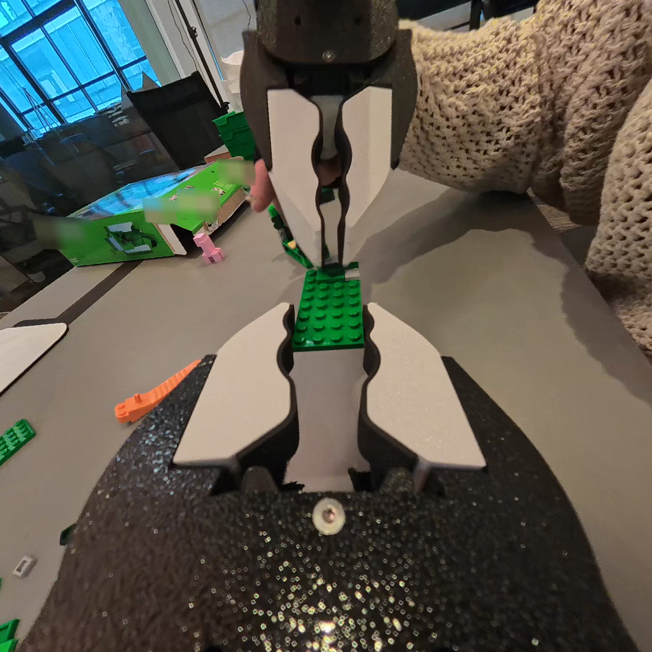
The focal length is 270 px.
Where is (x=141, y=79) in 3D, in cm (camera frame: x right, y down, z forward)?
(-242.1, -323.6, 358.9)

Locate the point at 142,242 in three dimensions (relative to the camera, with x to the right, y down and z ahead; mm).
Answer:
(-291, -132, 434)

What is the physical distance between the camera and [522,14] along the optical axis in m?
2.265

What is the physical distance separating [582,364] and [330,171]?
0.672 ft

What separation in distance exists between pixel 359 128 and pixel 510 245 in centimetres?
19.4

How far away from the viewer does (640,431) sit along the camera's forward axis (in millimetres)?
133

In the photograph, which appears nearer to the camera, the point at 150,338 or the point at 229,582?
the point at 229,582

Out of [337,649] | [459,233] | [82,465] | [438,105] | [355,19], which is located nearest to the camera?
[337,649]

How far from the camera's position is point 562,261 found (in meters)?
0.225

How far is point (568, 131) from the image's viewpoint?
214mm

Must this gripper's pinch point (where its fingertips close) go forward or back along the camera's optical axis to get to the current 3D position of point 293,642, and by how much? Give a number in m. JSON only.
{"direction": "back", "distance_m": 0.107}

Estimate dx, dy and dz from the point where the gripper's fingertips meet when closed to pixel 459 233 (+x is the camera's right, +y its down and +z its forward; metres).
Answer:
(0.141, -0.089, 0.146)

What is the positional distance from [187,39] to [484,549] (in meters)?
4.738

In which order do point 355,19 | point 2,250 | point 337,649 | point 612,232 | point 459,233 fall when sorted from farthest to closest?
1. point 2,250
2. point 459,233
3. point 612,232
4. point 355,19
5. point 337,649

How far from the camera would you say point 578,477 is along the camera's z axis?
0.126 m

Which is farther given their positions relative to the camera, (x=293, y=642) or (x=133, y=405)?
(x=133, y=405)

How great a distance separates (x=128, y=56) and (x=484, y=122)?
206.27 inches

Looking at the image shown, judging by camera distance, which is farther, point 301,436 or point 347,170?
point 301,436

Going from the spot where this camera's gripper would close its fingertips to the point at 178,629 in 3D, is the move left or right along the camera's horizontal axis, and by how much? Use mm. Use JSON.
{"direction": "left", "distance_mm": 21}

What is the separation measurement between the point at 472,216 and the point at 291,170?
9.87 inches

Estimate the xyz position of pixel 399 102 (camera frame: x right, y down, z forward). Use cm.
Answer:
(3.8, -11.6, 14.3)

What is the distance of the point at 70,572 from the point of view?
0.046m

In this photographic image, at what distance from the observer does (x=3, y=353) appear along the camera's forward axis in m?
0.346

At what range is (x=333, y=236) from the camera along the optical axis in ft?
1.171

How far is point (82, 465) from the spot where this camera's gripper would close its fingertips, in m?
0.219

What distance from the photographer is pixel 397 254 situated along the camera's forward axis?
291 millimetres

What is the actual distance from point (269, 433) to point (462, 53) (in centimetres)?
30.3
